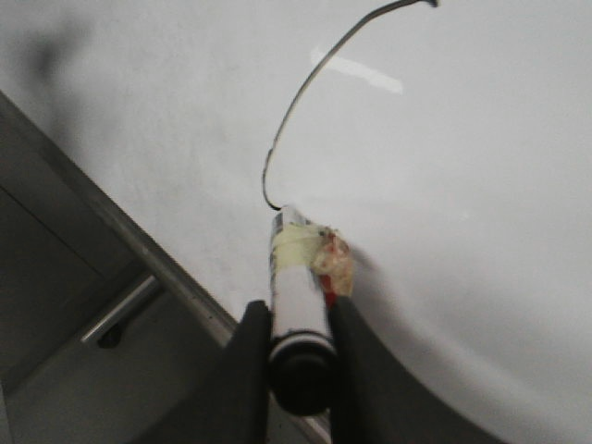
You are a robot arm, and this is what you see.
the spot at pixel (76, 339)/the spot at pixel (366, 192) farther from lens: spot at pixel (76, 339)
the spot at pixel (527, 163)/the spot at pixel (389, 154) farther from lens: spot at pixel (389, 154)
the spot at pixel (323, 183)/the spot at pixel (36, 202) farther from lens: spot at pixel (36, 202)
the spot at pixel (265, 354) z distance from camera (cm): 8.8
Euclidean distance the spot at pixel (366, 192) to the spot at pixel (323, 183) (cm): 2.3
